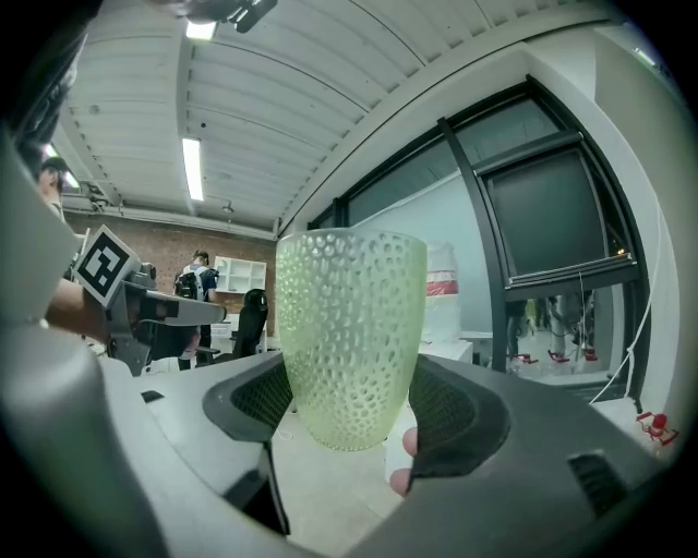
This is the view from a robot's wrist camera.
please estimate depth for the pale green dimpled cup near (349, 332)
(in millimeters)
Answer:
It's about 59 mm away.
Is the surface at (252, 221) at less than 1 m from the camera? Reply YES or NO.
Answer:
NO
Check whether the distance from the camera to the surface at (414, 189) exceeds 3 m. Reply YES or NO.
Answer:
NO
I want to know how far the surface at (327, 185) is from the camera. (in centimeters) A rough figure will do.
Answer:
210 cm.
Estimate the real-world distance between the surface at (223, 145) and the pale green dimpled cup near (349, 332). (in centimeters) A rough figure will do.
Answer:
Straight line: 261 cm.
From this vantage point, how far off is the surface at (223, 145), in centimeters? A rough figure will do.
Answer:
139 cm from the camera.
